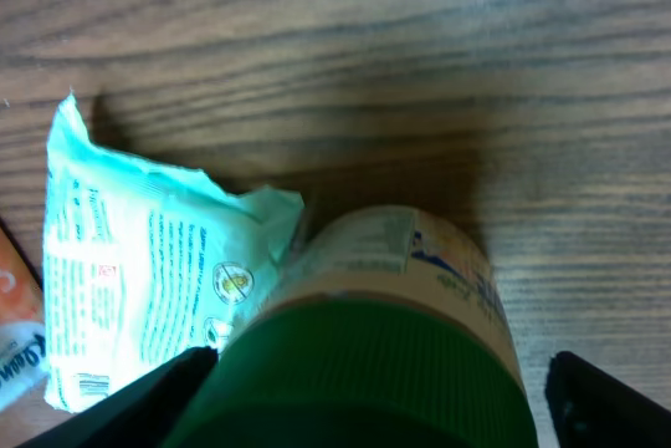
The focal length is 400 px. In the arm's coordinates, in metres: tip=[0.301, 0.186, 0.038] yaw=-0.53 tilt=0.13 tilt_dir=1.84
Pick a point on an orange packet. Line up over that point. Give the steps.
Orange packet: at (19, 366)
Spot straight below the gripper: (397, 280)
Gap right in the picture ≈ -0.135 m
Gap up in the picture ≈ -0.033 m
Picture right, in the arm's axes = (cos(yaw), sin(yaw)) = (cos(-0.53), sin(-0.53)) = (0.863, -0.506)
Picture up, in the arm's axes = (-sin(yaw), cos(yaw)) = (0.506, 0.863)
Move = gap right × picture right + gap up × picture up = -0.135 × (0.863, -0.506) + (-0.033) × (0.506, 0.863) = (-0.133, 0.040) m
Target = tip + move = (0.301, 0.186) + (-0.133, 0.040) = (0.168, 0.226) m
Length of the move = √((-0.133)² + 0.040²) = 0.139 m
Lined up before the move (within 0.02 m)? 0.139 ≥ 0.02, so no
